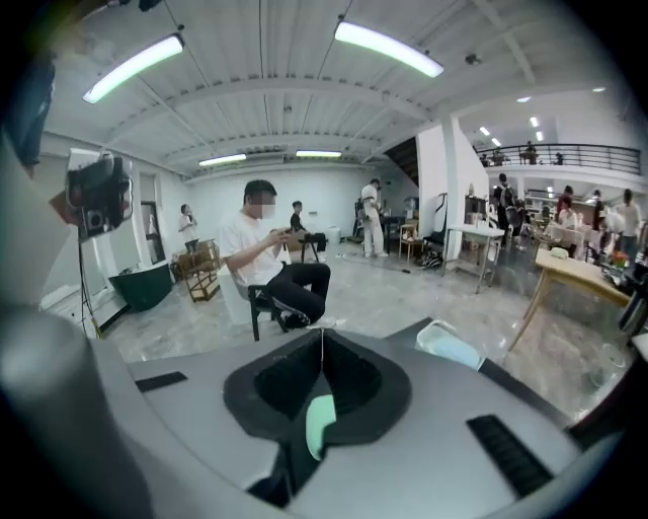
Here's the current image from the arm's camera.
Query: Of the two, the spot at pixel (399, 152) and the spot at pixel (430, 261), which one is farther back?
Result: The spot at pixel (399, 152).
Query: The spot at pixel (264, 184) or the spot at pixel (438, 226), farther from camera?
Result: The spot at pixel (438, 226).
Query: The spot at pixel (451, 279) from the spot at pixel (430, 261), distance? Measure in meters.
Result: 0.50m.
Query: Estimate the camera's range to the spot at pixel (451, 279). Measure in meters.
Result: 2.00m.
Query: Estimate the distance between the camera and the spot at pixel (307, 164). Measure in meters.
Result: 4.31m.
Query: How far into the scene is the spot at pixel (343, 115), counting from the camera? Measure in meters.
Result: 2.34m.
